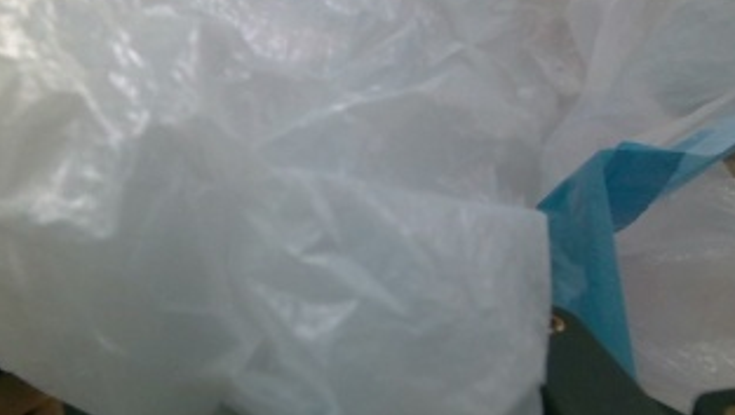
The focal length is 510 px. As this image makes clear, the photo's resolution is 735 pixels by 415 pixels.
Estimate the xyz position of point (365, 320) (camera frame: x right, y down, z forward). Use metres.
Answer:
(0.000, 0.013, 0.058)

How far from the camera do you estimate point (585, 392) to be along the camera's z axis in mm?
65

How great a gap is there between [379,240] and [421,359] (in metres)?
0.015

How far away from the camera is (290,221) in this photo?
0.060m

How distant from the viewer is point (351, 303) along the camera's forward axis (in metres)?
0.058

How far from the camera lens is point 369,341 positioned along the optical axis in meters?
0.058

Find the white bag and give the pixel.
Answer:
(207,219)

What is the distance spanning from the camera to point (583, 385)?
66 millimetres

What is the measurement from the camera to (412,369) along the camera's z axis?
59 mm

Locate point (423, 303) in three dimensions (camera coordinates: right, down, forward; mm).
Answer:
(7, 11, 59)

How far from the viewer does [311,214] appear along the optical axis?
60 mm

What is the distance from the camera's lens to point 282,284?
2.34 inches
